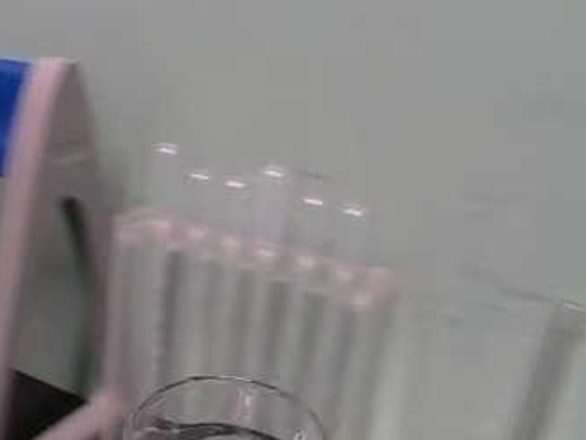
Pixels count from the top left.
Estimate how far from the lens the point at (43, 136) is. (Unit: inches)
14.9 inches
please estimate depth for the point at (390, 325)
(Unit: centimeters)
42.8 centimeters
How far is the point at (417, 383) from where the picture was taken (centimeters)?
42.9 centimeters
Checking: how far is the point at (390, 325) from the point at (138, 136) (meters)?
0.209 meters
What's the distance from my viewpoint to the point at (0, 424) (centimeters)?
39.2 centimeters
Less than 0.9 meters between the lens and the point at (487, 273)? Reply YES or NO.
YES
